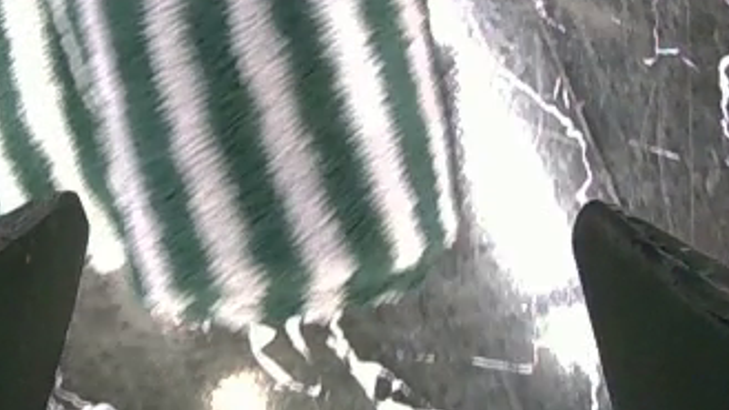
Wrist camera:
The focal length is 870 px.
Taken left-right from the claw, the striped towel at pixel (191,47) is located 0.03 m left.
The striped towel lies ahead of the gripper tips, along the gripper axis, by 0.03 m.
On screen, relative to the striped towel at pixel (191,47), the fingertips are lower.
